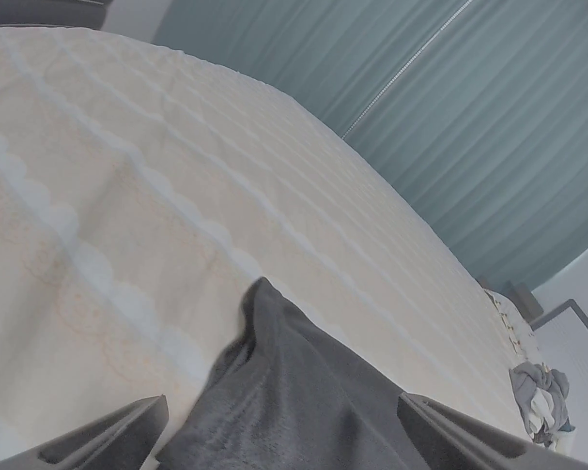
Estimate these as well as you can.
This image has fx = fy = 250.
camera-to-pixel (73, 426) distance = 5.1 cm
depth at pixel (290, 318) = 14.9 cm
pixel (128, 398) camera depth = 7.0 cm
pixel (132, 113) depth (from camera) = 20.8 cm
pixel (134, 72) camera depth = 28.5 cm
